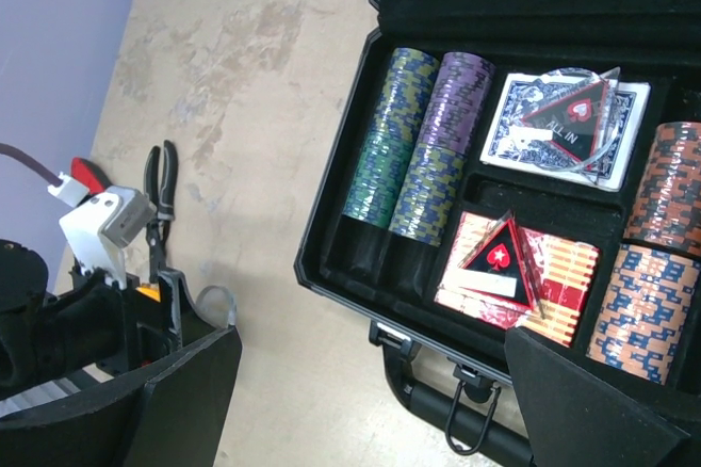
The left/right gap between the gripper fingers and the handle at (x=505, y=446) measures 8.0 centimetres to the right.
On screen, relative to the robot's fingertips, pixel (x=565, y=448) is lower.
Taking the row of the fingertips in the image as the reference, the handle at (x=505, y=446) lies below it.
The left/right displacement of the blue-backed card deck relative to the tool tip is 9.6 centimetres to the right.
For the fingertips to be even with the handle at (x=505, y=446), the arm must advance 3.1 centimetres.
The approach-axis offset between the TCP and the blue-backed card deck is 17.2 centimetres.
